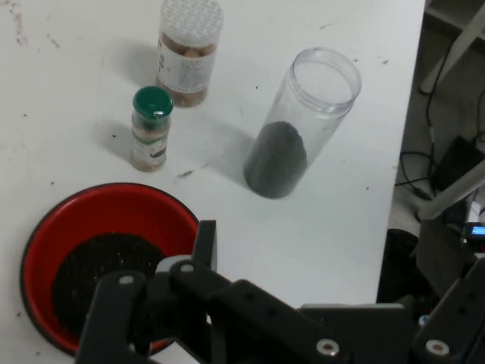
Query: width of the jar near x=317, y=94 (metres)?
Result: 0.059
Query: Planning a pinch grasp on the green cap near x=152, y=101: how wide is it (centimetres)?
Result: 3.5
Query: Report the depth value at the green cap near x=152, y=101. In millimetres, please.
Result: 425
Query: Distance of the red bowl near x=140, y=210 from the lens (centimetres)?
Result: 44.0
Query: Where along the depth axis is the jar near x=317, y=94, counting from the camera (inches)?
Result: 15.2
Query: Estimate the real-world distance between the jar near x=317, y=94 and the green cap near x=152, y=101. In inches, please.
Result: 5.9
